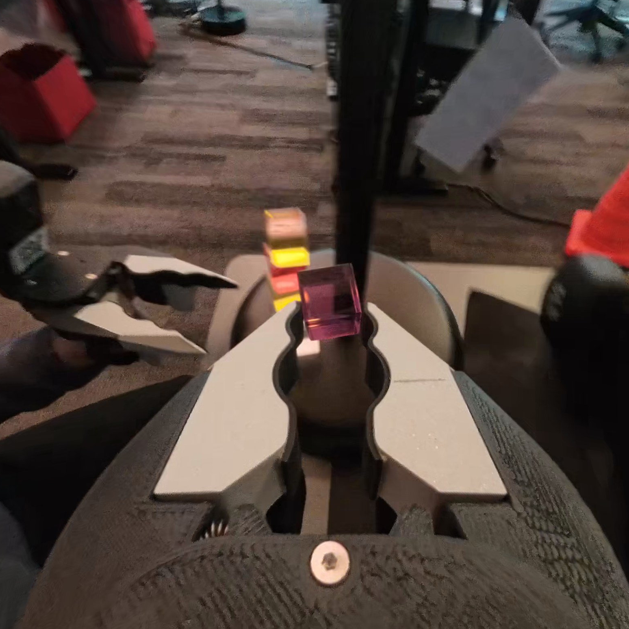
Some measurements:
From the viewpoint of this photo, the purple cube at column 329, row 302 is 0.135 meters away.
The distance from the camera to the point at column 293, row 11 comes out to 3.079 meters.
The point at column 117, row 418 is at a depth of 0.477 meters.
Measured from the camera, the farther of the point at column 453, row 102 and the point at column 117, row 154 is the point at column 117, row 154.
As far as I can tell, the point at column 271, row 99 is 2.168 meters from the camera.
